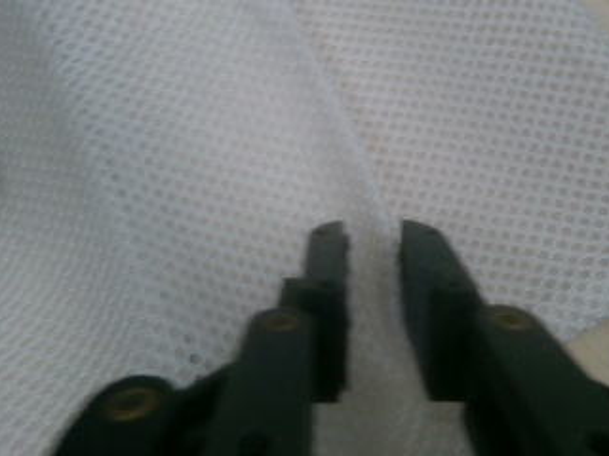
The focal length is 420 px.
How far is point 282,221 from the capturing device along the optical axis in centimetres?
11.6

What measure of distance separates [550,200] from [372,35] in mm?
78

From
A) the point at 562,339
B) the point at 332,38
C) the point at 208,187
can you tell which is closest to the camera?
the point at 562,339

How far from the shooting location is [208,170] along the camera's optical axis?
0.121 meters

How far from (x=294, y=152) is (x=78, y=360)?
0.081 meters

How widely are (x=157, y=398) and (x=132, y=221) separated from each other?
0.070 meters

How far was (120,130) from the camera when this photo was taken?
0.128m

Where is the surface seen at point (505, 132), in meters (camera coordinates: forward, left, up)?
(0.120, -0.060, 0.029)

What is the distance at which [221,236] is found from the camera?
0.114 metres

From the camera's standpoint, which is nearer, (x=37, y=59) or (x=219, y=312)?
(x=219, y=312)

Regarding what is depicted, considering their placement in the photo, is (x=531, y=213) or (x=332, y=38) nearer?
(x=531, y=213)

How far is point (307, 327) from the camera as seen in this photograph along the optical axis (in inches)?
2.65

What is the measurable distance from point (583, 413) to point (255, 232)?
0.084 m

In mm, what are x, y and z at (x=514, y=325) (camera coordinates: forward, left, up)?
(66, -35, -16)

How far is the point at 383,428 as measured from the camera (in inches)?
3.66

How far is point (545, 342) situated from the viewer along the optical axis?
0.202 ft

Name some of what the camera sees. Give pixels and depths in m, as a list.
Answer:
- cloth [351, 162]: 0.122 m

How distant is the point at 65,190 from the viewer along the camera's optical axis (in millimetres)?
128
